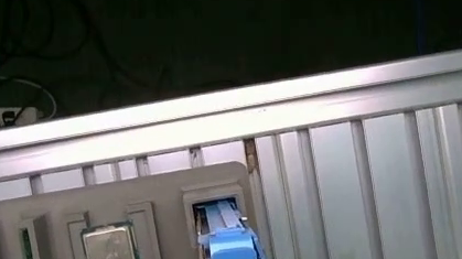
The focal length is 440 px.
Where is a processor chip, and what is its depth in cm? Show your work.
Location: (109, 250)
Endpoints: (85, 256), (136, 246)
Span in the image = √((136 − 85)² + (256 − 246)²) = 52 px
Actual span ≈ 3.6 cm
Distance = focal length × actual span / span in the image = 440 × 3.6 / 52 = 30.5 cm
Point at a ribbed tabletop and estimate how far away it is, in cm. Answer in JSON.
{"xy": [421, 209], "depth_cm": 32.1}
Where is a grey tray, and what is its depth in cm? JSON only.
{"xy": [169, 186], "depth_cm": 31.2}
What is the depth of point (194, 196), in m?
0.280
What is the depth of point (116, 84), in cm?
114.7
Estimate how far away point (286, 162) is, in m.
0.321
